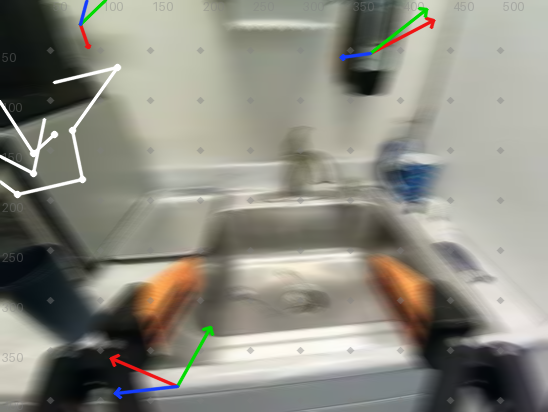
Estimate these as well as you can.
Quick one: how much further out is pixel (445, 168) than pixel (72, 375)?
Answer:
532 mm
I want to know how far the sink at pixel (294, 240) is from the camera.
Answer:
790 mm
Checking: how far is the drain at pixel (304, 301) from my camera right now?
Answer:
682 mm
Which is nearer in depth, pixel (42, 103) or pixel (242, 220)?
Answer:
pixel (42, 103)
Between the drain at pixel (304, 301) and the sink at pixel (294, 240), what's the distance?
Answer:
207 mm
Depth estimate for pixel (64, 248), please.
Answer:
434 mm
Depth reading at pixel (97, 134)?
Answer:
541 mm
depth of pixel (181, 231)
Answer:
653 mm
